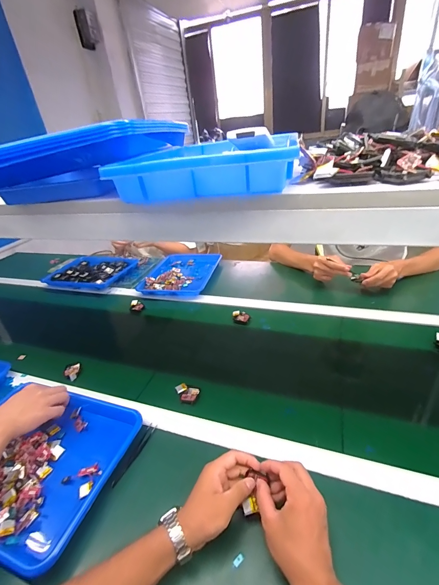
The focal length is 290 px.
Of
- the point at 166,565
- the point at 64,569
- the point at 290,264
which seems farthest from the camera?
the point at 290,264

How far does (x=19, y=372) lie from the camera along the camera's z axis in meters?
0.722

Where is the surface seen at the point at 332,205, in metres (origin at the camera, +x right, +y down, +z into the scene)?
(0.114, -0.088, 0.295)

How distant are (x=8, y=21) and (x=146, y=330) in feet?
6.566

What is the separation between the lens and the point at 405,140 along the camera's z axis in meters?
0.302

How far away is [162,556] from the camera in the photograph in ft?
1.134

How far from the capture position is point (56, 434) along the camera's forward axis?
547 millimetres

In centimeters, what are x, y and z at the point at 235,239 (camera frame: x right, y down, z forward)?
(1.9, -6.3, 34.6)

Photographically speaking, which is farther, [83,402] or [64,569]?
[83,402]

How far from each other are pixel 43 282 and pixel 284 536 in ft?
3.709

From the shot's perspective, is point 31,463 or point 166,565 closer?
point 166,565

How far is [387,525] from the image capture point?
38.6cm

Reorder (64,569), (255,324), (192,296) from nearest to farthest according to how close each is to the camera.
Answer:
(64,569) → (255,324) → (192,296)

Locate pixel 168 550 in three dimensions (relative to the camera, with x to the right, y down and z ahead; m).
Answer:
(-0.061, 0.308, 0.349)

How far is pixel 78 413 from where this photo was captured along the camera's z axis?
0.584 meters

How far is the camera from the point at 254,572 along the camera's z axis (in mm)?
364

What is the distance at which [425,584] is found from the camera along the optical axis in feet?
1.114

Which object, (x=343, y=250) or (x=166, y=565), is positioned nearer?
(x=166, y=565)

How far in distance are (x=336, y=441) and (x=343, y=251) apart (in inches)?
29.17

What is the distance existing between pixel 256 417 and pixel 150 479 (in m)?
0.216

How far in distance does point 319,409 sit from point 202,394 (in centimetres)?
22.9

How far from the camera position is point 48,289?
1.112 metres

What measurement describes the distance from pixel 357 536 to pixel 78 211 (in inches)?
22.61
